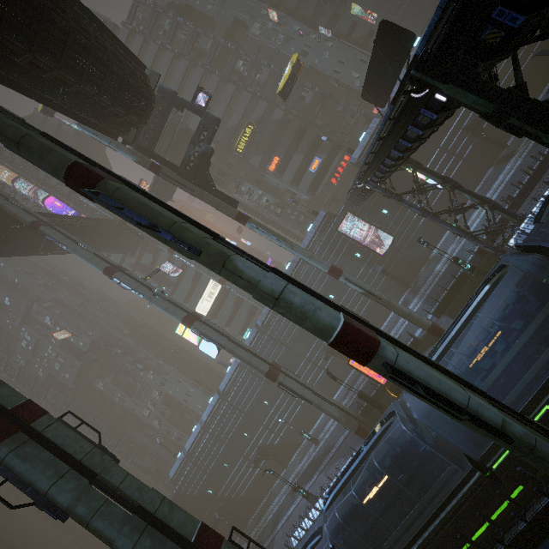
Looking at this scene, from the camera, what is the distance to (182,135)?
4100cm

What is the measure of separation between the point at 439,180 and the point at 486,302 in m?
9.19

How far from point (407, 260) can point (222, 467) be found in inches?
1567

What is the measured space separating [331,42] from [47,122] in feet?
190

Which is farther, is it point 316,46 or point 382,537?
point 316,46

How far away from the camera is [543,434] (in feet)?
24.9

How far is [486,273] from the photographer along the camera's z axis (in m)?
20.7

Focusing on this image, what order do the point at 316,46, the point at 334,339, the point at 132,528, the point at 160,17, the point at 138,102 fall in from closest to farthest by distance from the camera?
the point at 334,339
the point at 132,528
the point at 138,102
the point at 316,46
the point at 160,17

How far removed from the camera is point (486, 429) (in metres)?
6.53

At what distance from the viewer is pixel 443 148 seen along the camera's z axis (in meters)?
31.2

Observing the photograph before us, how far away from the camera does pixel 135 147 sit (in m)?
25.5

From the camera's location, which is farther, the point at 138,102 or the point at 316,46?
the point at 316,46

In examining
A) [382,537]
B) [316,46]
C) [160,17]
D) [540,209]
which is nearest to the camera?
[540,209]

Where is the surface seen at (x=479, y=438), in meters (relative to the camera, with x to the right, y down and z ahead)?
(9.12, 7.32, 12.23)

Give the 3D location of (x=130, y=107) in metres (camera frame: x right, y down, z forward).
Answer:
(-10.06, -11.68, 19.22)

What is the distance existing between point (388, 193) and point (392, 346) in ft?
51.7

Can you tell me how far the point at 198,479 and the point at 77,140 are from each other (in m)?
68.5

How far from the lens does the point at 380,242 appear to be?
1316 inches

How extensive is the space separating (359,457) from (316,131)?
1673 inches

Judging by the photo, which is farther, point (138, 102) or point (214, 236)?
point (138, 102)

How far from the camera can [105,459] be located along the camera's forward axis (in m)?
11.4

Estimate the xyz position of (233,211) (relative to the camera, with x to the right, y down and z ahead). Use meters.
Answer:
(-3.46, -5.35, 23.28)

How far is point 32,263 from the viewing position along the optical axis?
6738cm
